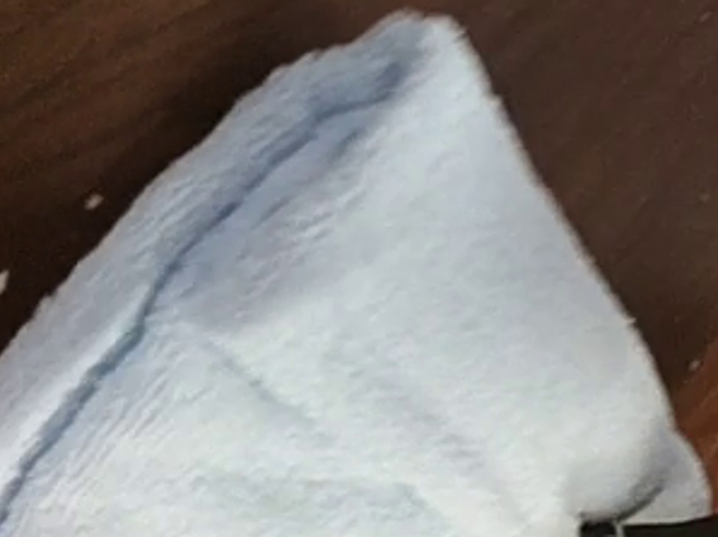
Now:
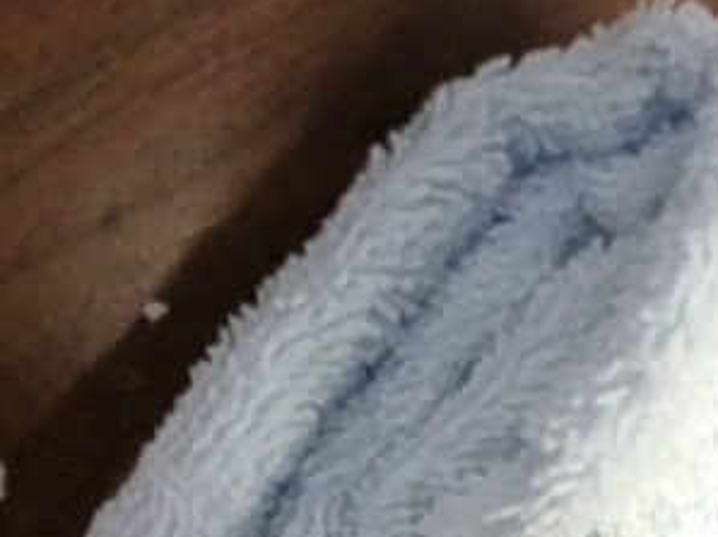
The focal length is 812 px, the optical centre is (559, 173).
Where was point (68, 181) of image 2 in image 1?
[51, 132]
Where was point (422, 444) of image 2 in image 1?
[219, 280]
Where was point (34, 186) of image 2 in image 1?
[34, 133]
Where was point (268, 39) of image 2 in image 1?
[158, 67]
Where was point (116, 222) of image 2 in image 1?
[74, 156]
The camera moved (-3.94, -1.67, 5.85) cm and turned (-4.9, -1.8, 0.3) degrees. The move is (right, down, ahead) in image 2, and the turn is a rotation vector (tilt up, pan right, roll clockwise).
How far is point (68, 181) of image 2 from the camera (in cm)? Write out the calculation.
Match in image 1: (51, 132)
Lens distortion: too large to triangulate
Depth: about 5.8 cm
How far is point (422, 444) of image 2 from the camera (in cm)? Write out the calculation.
Match in image 1: (219, 280)
Lens distortion: too large to triangulate
Depth: about 6.8 cm
